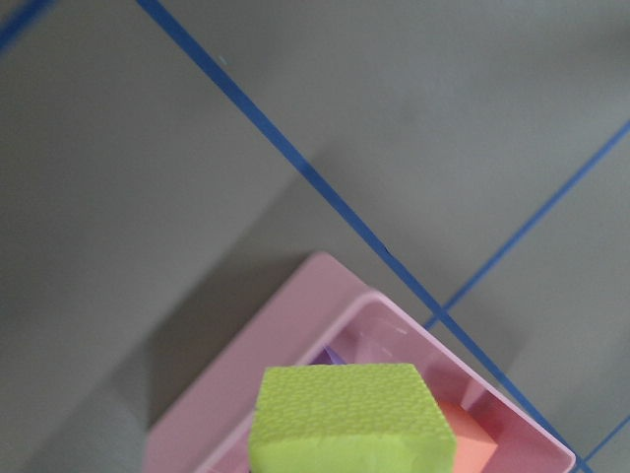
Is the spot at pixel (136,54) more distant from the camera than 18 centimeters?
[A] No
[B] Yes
B
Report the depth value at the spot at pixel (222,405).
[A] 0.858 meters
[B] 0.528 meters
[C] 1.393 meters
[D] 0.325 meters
D
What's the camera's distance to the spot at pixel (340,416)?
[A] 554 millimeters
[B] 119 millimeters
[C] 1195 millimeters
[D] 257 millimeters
B
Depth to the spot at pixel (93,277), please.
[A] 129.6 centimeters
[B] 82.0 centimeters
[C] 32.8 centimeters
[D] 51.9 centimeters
C
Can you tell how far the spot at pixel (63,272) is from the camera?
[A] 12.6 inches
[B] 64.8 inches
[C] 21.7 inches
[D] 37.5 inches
A
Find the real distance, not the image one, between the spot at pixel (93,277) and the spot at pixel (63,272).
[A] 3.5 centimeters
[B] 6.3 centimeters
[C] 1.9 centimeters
C
